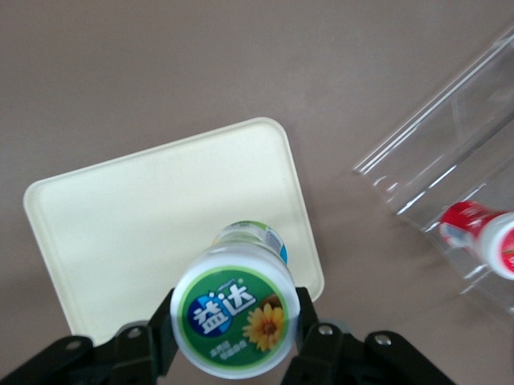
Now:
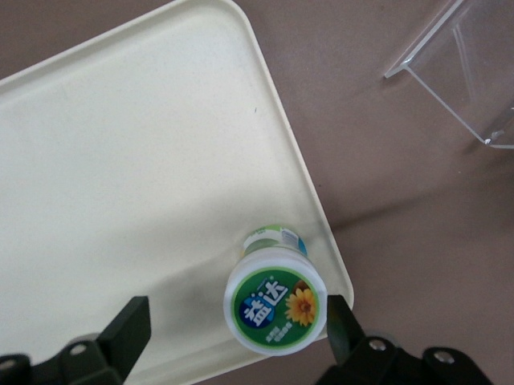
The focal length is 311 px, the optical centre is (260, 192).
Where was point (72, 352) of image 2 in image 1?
on the gripper
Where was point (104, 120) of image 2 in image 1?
[200, 172]
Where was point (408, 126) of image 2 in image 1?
[363, 197]
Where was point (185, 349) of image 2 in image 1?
hidden
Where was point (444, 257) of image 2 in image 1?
[374, 268]
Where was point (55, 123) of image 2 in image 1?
[173, 170]
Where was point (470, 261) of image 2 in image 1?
[388, 272]
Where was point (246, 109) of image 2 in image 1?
[279, 177]
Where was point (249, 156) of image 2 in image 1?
[276, 202]
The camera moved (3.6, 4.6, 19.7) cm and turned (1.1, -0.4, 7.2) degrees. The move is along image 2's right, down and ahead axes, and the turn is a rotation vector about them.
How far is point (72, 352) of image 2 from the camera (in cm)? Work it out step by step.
In image 1: it moves with the camera, so can't triangulate
Depth by eye ~ 9.4 cm
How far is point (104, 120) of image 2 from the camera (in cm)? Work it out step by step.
In image 1: (200, 172)
Lens distortion: small
Without the rotation = (200, 172) rotated by (-1.1, 0.4, -7.2) degrees = (201, 186)
Disparity in x = 201 - 104 = 97 px
Pixels from centre = 201 - 260 = -59 px
Depth = (focal length * move right - pixels from centre * move ahead) / disparity = (311 * 3.6 - (-59) * 19.7) / 97 = (1119.6 - (-1162.3)) / 97 = 2281.9 / 97 = 23.5 cm
